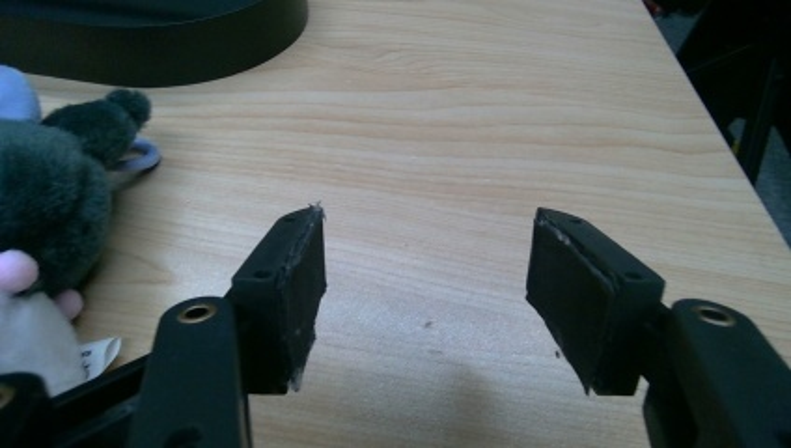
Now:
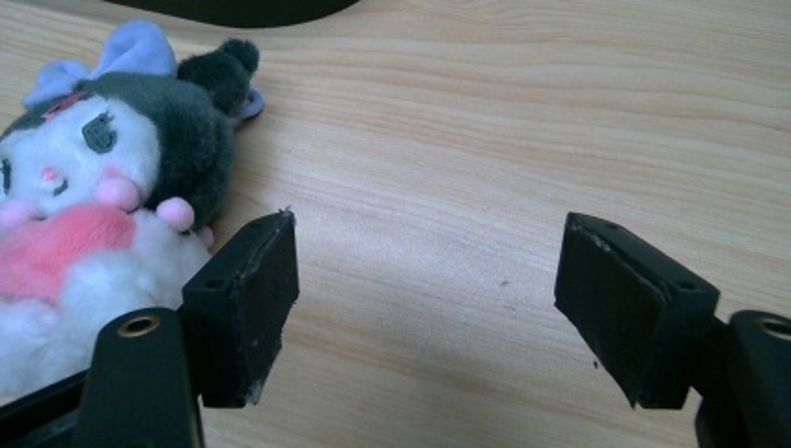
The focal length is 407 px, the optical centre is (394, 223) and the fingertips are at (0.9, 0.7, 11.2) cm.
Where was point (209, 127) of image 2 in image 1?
[69, 171]
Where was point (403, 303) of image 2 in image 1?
[315, 358]
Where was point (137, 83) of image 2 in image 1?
out of view
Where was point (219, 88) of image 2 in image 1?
[93, 134]
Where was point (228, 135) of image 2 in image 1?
[100, 182]
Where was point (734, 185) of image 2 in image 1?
[648, 204]
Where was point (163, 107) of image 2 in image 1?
[2, 147]
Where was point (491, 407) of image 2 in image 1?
out of view
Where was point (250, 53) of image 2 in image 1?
[139, 102]
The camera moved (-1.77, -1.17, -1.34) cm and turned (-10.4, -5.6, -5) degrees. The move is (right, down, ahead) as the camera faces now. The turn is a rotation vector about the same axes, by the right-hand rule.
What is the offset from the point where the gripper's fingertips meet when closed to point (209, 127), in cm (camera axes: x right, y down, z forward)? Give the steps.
Same point in image 1: (69, 171)
Lens distortion: small
With the camera's turn undone = (69, 171) rotated by (10.4, 5.6, 5) degrees = (126, 73)
Shift in x = 126 - 209 = -83 px
Pixels from centre = 126 - 394 = -268 px
Depth = (focal length × move right - pixels from centre × move ahead) / shift = (407 × (-1.77) - (-268) × (-1.34)) / (-83) = (-720.39 - 359.12) / (-83) = -1079.51 / (-83) = 13.0 cm
Right of the camera = (x - centre x) × depth / focal length = (209 - 394) × 13.0 / 407 = -5.9 cm
Down from the camera = (y - centre y) × depth / focal length = (127 - 223) × 13.0 / 407 = -3.1 cm
From the fingertips = (right, down, depth) - fingertips = (-5.9, -3.1, 13.0) - (0.9, 0.7, 11.2) = (-6.8, -3.8, 1.8) cm
Between the fingers? no
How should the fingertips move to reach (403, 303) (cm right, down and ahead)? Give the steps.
Same point in image 1: (315, 358)
Lens distortion: small
With the camera's turn undone = (315, 358) rotated by (10.4, 5.6, 5) degrees = (350, 273)
Shift in x = 350 - 403 = -53 px
Pixels from centre = 350 - 394 = -44 px
Depth = (focal length × move right - pixels from centre × move ahead) / shift = (407 × (-1.77) - (-44) × (-1.34)) / (-53) = (-720.39 - 58.96) / (-53) = -779.35 / (-53) = 14.7 cm
Right of the camera = (x - centre x) × depth / focal length = (403 - 394) × 14.7 / 407 = 0.3 cm
Down from the camera = (y - centre y) × depth / focal length = (303 - 223) × 14.7 / 407 = 2.9 cm
From the fingertips = (right, down, depth) - fingertips = (0.3, 2.9, 14.7) - (0.9, 0.7, 11.2) = (-0.6, 2.2, 3.5) cm
Between the fingers? no
